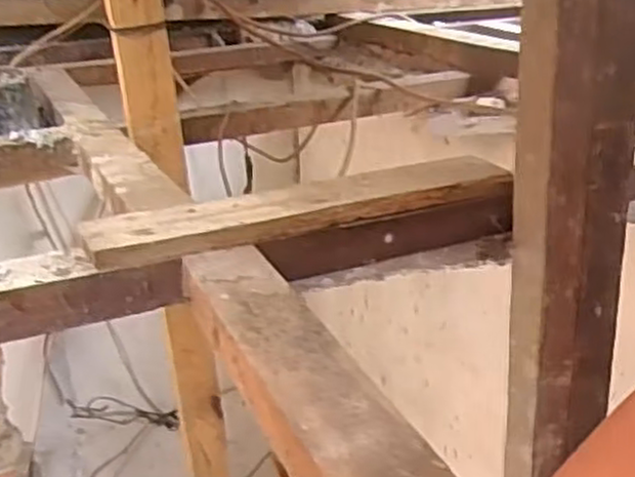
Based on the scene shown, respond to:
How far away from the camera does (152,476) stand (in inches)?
78.86

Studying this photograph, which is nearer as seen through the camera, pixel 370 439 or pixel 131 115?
pixel 370 439

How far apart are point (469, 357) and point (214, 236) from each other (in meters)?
0.932

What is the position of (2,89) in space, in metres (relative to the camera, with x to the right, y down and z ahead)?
(-0.444, -0.208, 1.101)

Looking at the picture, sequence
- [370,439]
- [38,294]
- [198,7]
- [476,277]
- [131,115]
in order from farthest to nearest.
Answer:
[198,7], [476,277], [131,115], [38,294], [370,439]

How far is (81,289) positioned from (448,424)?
1083 millimetres

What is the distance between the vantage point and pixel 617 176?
27.25 inches

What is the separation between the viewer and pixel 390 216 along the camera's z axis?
65.3 cm

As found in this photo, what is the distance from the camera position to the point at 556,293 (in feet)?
2.289

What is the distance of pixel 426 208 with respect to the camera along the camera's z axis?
0.668 m

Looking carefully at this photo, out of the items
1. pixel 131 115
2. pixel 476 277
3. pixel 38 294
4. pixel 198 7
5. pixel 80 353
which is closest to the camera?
pixel 38 294

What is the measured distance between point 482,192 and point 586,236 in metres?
0.108

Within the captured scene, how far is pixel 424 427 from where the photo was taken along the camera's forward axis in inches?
61.51

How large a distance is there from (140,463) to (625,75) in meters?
1.668

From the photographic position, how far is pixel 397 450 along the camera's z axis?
38.7cm

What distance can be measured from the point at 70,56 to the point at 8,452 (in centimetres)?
96.8

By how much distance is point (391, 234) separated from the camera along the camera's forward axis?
658mm

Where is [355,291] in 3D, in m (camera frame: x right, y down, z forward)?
(0.091, 0.127, 1.786)

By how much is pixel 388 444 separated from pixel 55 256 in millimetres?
323

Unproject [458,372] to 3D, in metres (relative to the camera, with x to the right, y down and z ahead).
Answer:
(0.276, 0.263, 1.456)

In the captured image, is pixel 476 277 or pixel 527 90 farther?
pixel 476 277

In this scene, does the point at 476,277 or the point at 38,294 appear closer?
the point at 38,294

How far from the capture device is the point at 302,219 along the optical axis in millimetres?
628
